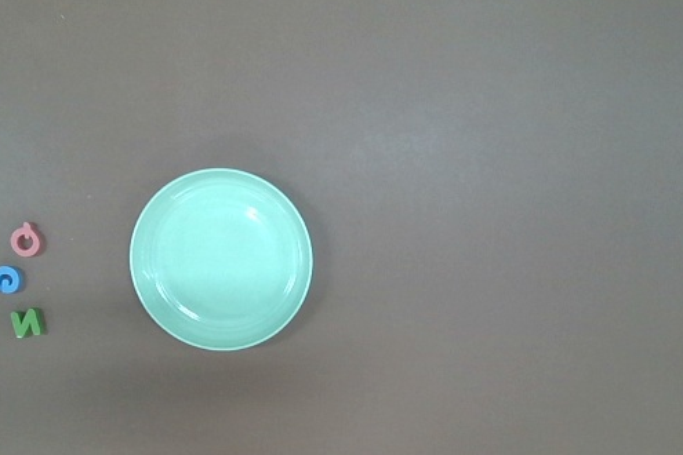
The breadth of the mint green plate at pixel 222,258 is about 19.8 centimeters.
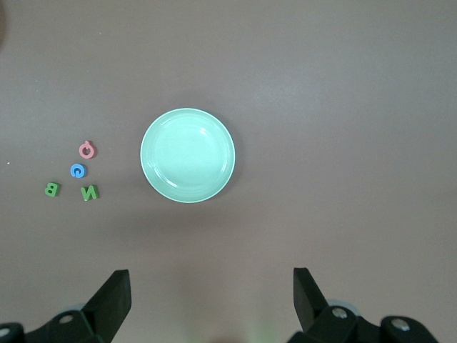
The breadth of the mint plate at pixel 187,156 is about 19.9 centimeters.
